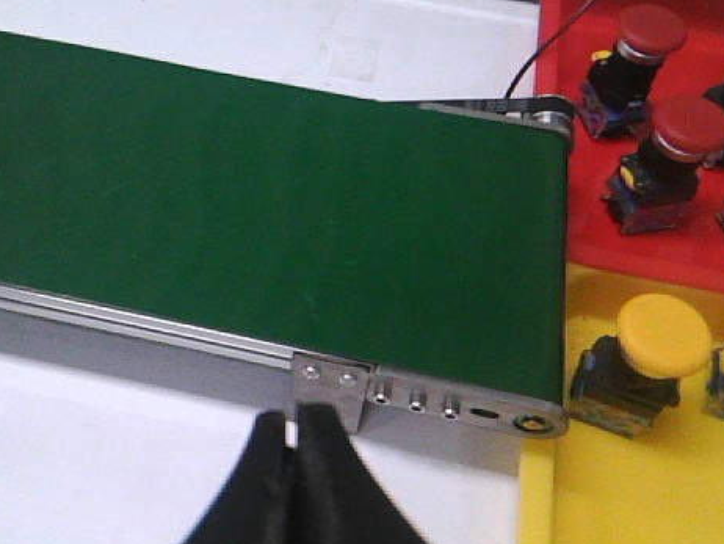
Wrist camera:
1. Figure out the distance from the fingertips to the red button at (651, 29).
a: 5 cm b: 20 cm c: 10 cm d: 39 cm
d
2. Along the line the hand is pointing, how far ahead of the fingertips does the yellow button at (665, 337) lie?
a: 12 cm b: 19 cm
b
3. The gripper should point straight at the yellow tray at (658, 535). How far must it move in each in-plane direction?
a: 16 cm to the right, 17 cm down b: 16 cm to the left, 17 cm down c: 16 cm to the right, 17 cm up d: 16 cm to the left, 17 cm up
a
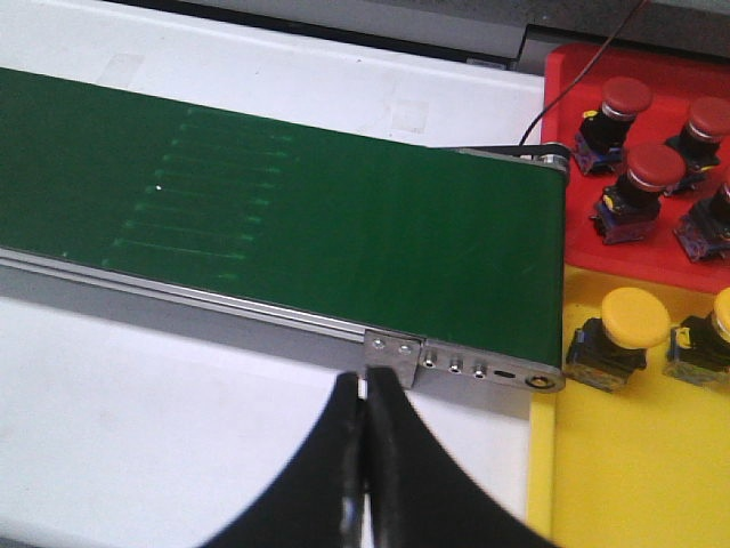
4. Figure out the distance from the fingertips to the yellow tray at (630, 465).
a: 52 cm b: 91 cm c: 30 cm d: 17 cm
c
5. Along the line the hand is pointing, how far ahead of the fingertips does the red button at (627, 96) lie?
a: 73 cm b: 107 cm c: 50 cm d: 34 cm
d
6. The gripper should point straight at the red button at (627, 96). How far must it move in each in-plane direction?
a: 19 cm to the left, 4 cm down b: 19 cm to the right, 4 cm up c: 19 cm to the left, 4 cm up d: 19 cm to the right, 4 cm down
b
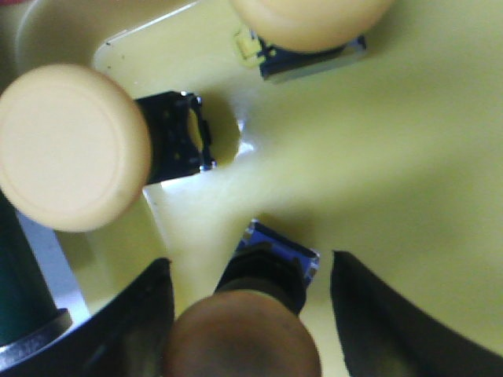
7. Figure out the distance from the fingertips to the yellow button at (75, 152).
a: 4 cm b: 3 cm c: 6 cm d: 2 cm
c
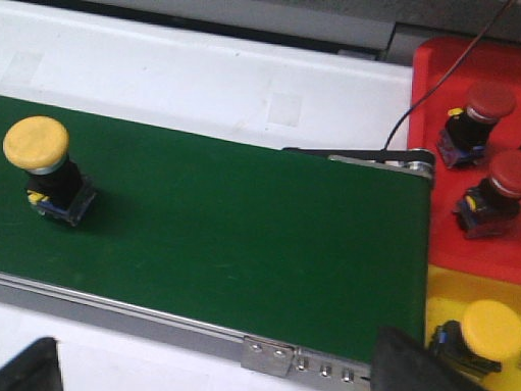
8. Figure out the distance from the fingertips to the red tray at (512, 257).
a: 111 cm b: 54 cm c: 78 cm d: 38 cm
d
